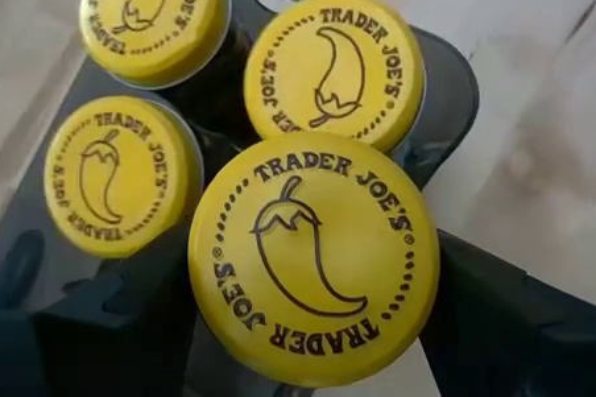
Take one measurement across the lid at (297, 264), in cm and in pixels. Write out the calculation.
Physical size: about 4.5 cm
Edge pixels: (198, 304), (428, 214)
Size in the image = sqrt((428 - 198)^2 + (304 - 214)^2) = 247 px
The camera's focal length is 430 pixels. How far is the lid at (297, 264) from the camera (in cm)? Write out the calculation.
Distance = focal length * physical size / size in the image = 430 * 4.5 / 247 = 7.8 cm
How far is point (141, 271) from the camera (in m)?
0.075
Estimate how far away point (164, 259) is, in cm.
8.0
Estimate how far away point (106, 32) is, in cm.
13.3
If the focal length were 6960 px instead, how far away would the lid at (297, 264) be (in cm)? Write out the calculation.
Distance = focal length * physical size / size in the image = 6960 * 4.5 / 247 = 126.8 cm
